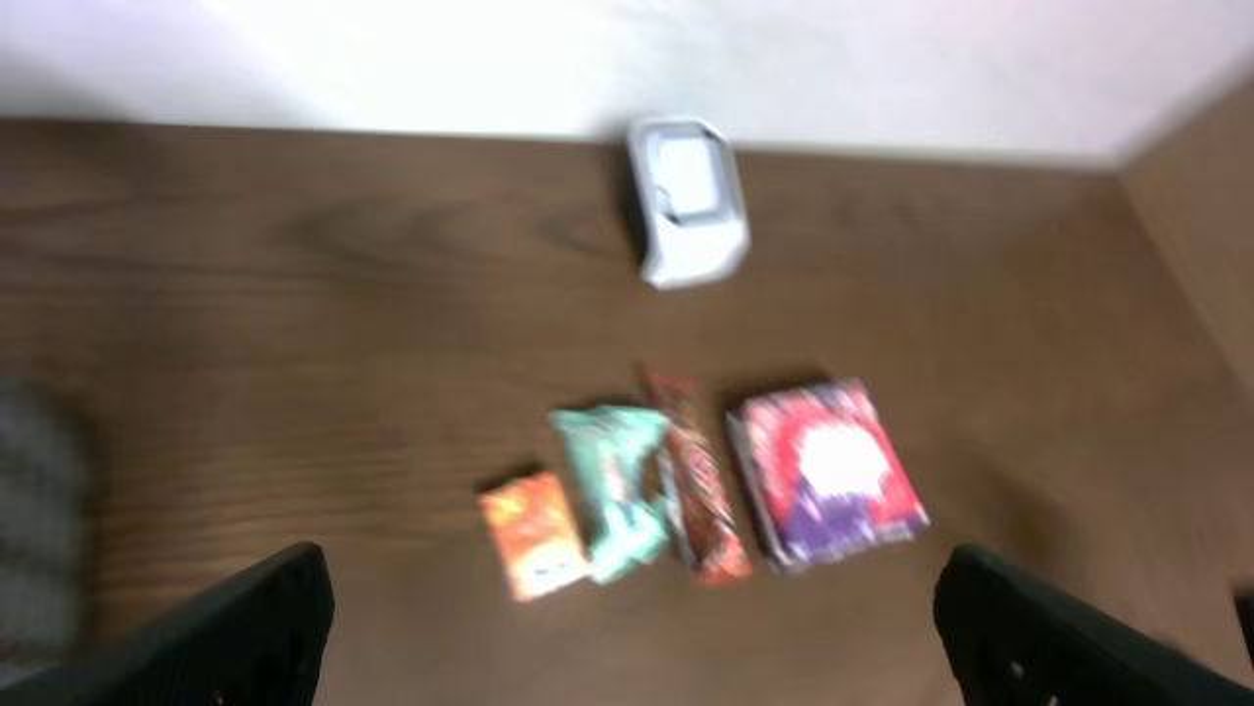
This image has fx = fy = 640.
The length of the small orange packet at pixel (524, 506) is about seventy-six millimetres.
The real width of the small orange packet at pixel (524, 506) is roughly fifty-one millimetres.
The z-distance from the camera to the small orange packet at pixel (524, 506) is four hundred thirty-four millimetres.
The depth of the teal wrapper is four hundred sixty-three millimetres.
